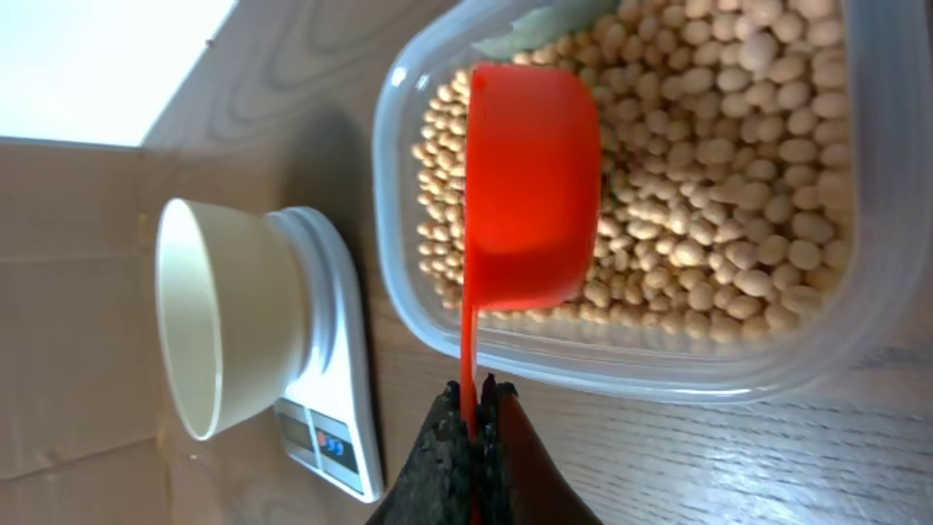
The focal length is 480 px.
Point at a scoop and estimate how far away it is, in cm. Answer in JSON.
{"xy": [532, 130], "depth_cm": 10.1}
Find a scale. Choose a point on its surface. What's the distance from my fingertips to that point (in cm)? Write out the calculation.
Where the fingertips would meet: pixel (461, 433), depth: about 9.5 cm
Scale: pixel (322, 407), depth: about 36.3 cm
Ahead = object depth - fingertip depth = 36.3 - 9.5 = 26.8 cm
Right of the fingertips: about -10.7 cm
Down from the fingertips: about 7.8 cm
Total distance = sqrt(ahead^2 + right^2 + down^2) = sqrt(26.8^2 + (-10.7)^2 + 7.8^2) = 29.9 cm
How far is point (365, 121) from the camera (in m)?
0.330
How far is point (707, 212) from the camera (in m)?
0.120
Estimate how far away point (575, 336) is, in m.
0.146
